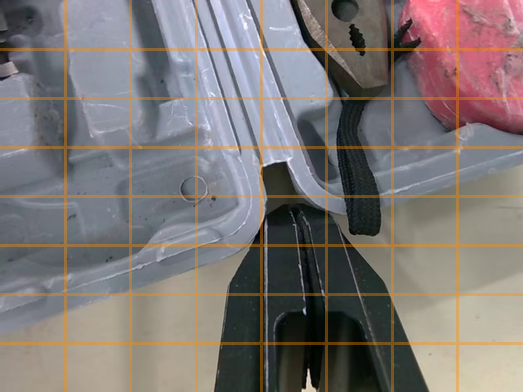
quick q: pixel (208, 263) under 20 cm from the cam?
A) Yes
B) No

A

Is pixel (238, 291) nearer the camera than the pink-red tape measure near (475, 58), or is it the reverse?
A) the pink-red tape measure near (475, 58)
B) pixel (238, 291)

B

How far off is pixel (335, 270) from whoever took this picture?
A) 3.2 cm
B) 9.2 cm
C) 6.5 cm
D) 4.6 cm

C

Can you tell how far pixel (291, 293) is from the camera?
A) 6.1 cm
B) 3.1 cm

A

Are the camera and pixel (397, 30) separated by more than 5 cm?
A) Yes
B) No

A

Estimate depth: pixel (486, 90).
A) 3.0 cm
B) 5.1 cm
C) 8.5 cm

C

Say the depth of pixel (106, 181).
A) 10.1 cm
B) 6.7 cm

A

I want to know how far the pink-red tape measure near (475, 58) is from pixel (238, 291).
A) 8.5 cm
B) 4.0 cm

A

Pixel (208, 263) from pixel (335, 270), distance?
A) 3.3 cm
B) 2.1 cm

A

